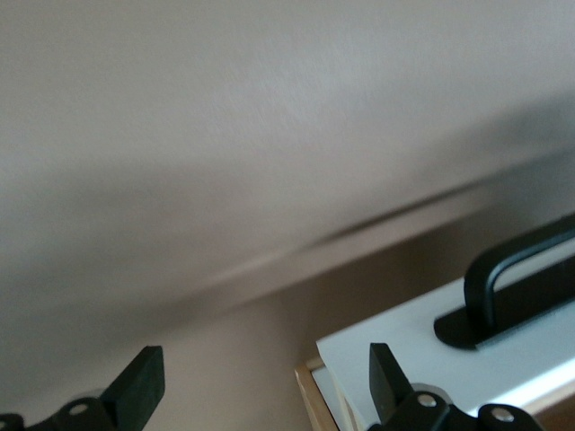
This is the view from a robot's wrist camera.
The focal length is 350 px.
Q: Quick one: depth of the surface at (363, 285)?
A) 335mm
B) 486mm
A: A
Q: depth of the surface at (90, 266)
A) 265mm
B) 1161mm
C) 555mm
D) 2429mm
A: A
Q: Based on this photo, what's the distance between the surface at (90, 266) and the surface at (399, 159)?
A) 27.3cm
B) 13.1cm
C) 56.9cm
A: A
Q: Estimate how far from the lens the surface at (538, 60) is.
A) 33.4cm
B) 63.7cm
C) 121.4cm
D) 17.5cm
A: A
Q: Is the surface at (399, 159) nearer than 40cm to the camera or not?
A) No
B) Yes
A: B
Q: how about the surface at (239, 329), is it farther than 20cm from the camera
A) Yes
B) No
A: A
